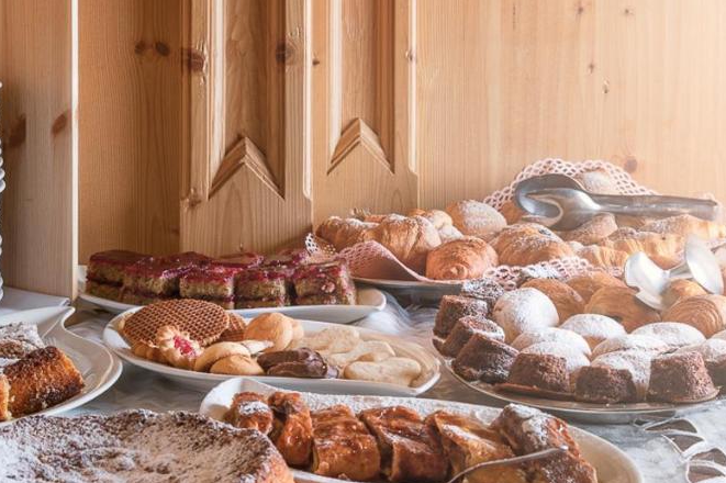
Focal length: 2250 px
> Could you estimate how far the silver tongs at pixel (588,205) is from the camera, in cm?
252cm.
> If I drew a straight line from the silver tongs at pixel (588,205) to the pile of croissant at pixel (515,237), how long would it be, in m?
0.21m.
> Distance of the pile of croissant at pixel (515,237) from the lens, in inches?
93in.
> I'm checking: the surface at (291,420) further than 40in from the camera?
Yes.
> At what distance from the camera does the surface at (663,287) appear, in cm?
211cm.
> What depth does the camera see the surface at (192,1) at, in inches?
96in.
